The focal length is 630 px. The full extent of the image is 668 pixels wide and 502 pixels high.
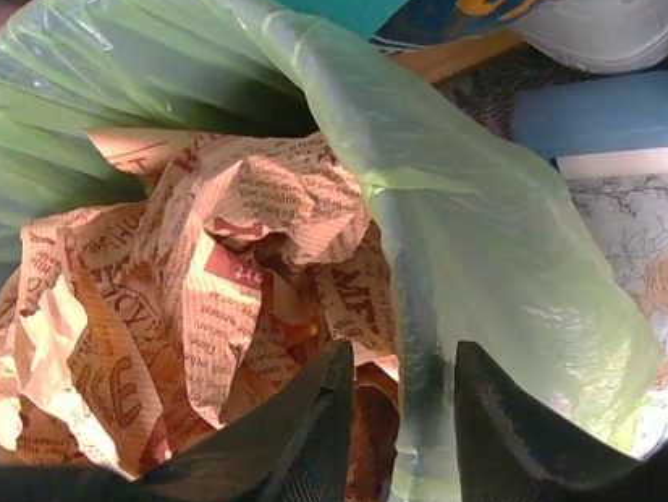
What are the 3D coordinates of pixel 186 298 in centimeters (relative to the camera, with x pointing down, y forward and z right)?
(1.3, 18.1, -4.1)

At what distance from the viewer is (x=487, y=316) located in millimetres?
161

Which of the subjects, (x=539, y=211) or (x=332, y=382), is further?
(x=539, y=211)

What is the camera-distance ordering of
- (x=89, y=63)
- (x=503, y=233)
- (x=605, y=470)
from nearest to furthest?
(x=605, y=470) → (x=503, y=233) → (x=89, y=63)

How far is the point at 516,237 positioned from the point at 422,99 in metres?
0.046

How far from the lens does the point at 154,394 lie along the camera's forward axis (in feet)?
0.582

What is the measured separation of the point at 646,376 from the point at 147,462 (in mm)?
155

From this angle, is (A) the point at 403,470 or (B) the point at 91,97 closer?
(A) the point at 403,470

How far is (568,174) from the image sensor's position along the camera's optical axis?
36.3 centimetres

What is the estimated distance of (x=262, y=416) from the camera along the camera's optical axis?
0.097 m

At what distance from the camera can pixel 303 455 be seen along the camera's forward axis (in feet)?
0.273

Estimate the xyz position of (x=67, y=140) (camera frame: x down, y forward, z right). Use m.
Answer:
(-0.047, 0.281, -0.113)

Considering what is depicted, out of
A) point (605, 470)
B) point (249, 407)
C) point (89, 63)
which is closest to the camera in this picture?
point (605, 470)

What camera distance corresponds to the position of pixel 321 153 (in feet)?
0.629

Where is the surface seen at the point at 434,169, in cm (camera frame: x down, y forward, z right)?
(-2.0, 15.1, 2.4)

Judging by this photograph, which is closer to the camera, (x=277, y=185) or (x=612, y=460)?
(x=612, y=460)

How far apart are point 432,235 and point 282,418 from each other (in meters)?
0.069

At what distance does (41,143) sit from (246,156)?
0.447ft

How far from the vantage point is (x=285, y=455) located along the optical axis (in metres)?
0.080

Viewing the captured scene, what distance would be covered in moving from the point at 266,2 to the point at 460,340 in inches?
4.01

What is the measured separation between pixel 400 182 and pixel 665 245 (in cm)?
27.8

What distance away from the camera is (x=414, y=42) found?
0.226 meters

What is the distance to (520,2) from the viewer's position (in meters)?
0.203
